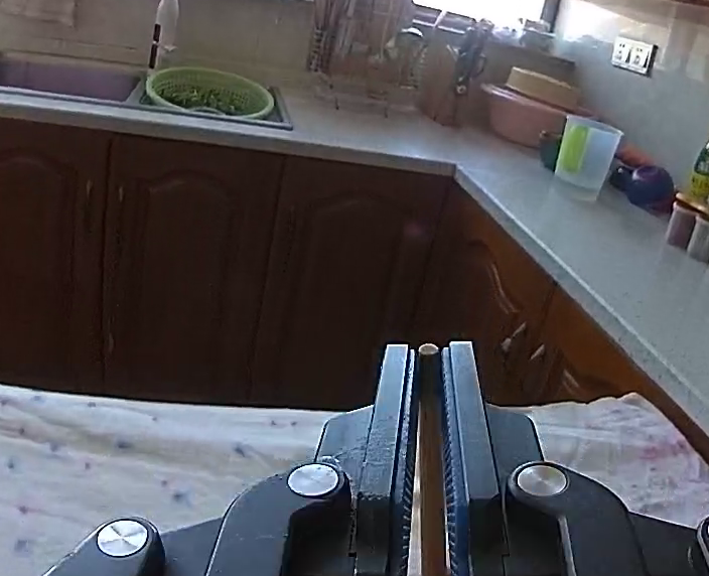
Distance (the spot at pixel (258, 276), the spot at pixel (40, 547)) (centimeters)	98.6
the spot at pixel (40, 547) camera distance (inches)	14.4
